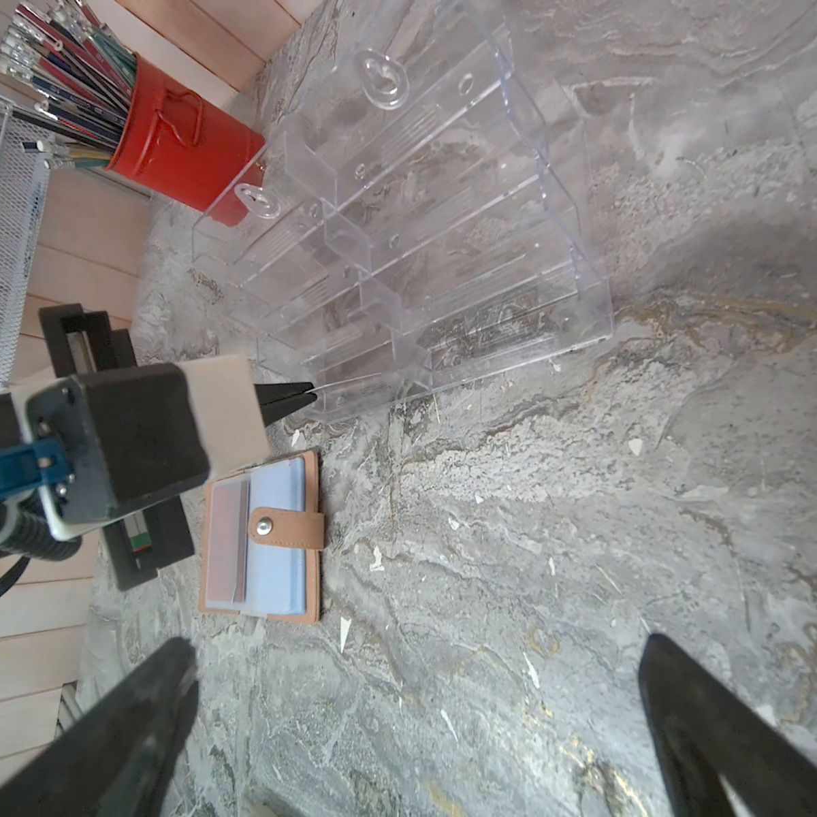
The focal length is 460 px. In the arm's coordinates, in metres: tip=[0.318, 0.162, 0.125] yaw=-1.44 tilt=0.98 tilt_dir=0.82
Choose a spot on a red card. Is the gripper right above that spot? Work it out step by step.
Red card: pixel (227, 538)
Spot straight below the gripper: (626, 599)
Error right in the image ~ -0.304 m
Error up in the image ~ 0.012 m
Image right, in the arm's axes = (cos(yaw), sin(yaw)) = (cos(-1.44), sin(-1.44)) = (0.130, -0.991)
Image up, in the arm's axes = (-sin(yaw), cos(yaw)) = (0.991, 0.130)
Move = error right * image right + error up * image up = -0.304 * (0.130, -0.991) + 0.012 * (0.991, 0.130) = (-0.028, 0.303) m
Goal = tip + move = (0.318, 0.162) + (-0.028, 0.303) = (0.290, 0.465) m
Distance to move = sqrt((-0.028)**2 + 0.303**2) = 0.304 m
Lined up (within 0.02 m)? 0.304 >= 0.02, so no
